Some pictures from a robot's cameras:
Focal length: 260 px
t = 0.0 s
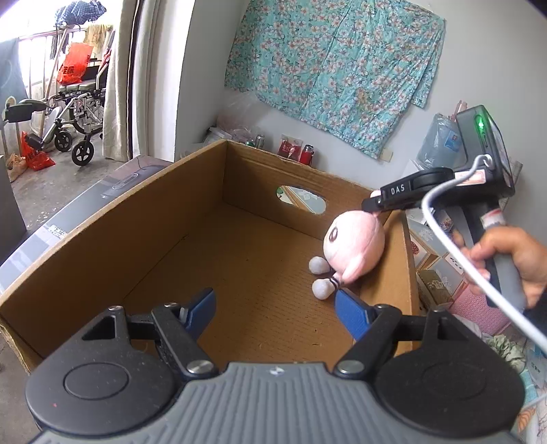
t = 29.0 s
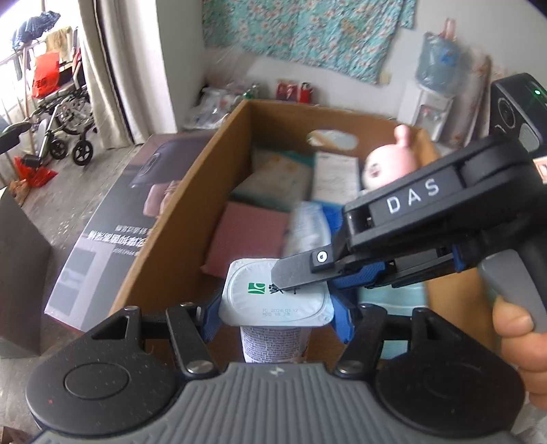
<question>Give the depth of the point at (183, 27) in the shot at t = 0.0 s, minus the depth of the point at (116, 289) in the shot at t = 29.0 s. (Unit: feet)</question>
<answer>2.2 ft.</answer>
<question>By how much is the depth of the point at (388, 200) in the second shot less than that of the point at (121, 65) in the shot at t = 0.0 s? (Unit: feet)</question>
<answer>3.1 ft.</answer>
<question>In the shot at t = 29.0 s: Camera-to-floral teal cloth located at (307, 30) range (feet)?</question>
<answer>4.2 ft.</answer>
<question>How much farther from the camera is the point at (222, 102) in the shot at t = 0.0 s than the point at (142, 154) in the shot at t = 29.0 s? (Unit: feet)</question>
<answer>3.9 ft.</answer>
